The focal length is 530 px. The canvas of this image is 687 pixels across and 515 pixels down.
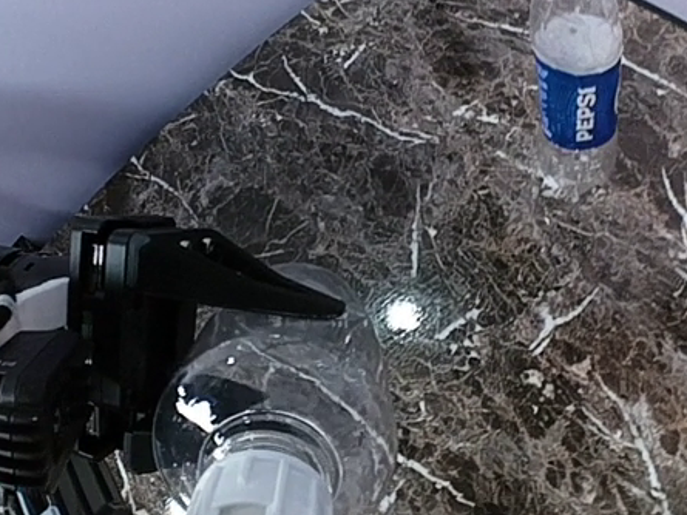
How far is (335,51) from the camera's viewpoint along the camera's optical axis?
1.843ft

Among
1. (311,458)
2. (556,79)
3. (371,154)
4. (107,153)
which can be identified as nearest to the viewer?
(311,458)

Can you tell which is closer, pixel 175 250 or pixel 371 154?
pixel 175 250

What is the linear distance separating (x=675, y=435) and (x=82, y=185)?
2.241 ft

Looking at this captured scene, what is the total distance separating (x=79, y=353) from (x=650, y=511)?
348 mm

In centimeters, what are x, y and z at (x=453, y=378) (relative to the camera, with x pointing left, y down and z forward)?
(-8.0, 8.7, 37.2)

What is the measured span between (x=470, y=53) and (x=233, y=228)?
0.295m

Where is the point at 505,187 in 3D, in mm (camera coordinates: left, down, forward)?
(-135, -58, 424)

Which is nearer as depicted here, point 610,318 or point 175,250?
point 175,250

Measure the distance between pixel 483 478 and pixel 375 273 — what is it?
0.182 metres

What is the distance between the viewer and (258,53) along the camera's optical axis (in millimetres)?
606

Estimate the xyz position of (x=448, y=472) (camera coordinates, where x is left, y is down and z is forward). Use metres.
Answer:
(-0.075, 0.149, 0.343)

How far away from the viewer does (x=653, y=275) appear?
0.352 meters

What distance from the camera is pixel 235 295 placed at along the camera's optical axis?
0.188 meters

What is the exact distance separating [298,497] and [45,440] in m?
0.065

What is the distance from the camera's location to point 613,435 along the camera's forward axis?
12.46 inches

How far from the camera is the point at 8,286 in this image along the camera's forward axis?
0.190 meters

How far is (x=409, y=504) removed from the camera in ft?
1.118

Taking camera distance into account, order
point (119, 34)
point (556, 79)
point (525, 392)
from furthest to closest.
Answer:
point (119, 34) > point (525, 392) > point (556, 79)

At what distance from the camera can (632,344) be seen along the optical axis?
13.29 inches

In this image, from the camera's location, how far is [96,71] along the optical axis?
0.544m

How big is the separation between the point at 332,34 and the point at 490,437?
1.512ft

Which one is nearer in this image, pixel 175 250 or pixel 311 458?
pixel 311 458
